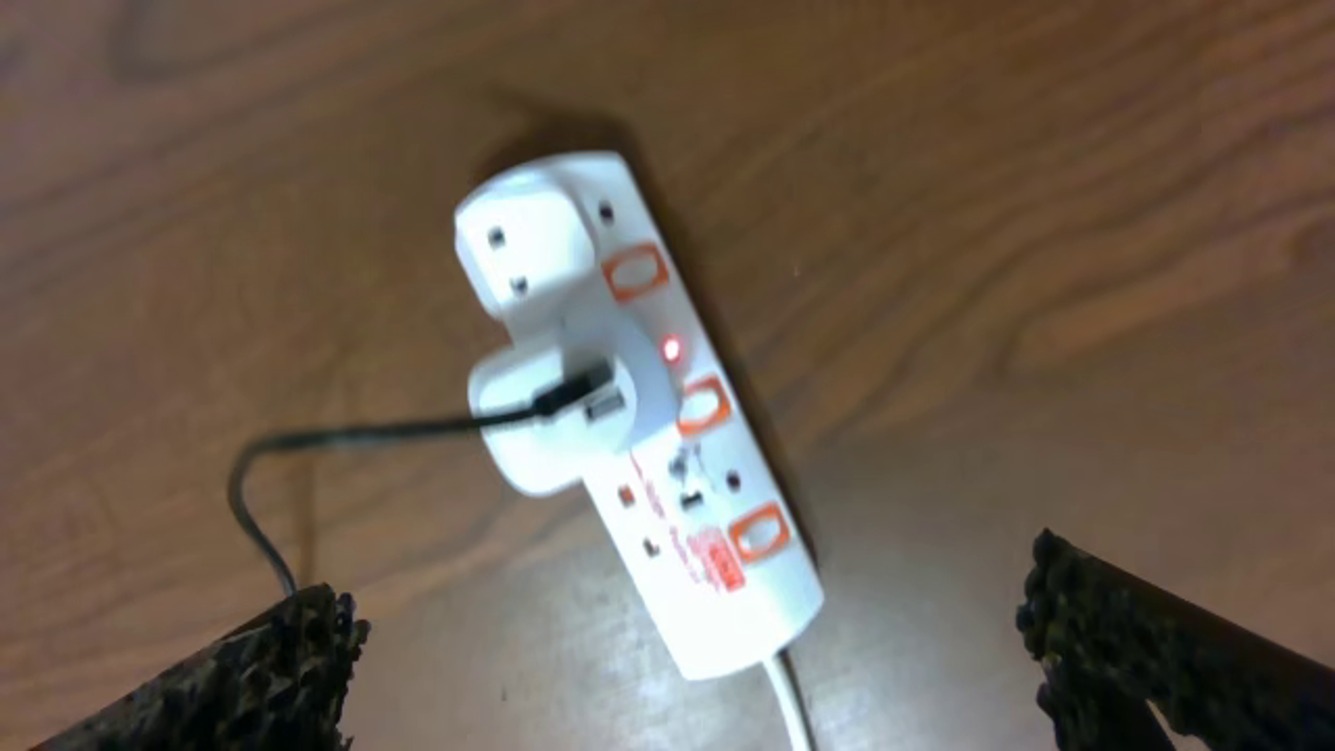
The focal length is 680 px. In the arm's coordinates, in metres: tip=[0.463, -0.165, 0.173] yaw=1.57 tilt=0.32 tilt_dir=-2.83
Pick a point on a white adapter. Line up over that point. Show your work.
White adapter: pixel (557, 230)
Where the gripper would land: (707, 412)
Error right in the image ≈ -0.054 m
Error up in the image ≈ 0.067 m
Image right, in the arm's axes = (cos(yaw), sin(yaw)) = (cos(1.57), sin(1.57)) = (0.001, 1.000)
Image up, in the arm's axes = (-sin(yaw), cos(yaw)) = (-1.000, 0.001)
Move = error right · image right + error up · image up = -0.054 · (0.001, 1.000) + 0.067 · (-1.000, 0.001) = (-0.067, -0.054) m
New position = tip + move = (0.463, -0.165) + (-0.067, -0.054) = (0.396, -0.219) m
Length of the move = √((-0.067)² + (-0.054)²) = 0.086 m
Lined up to begin with (within 0.02 m)? 0.086 ≥ 0.02, so no
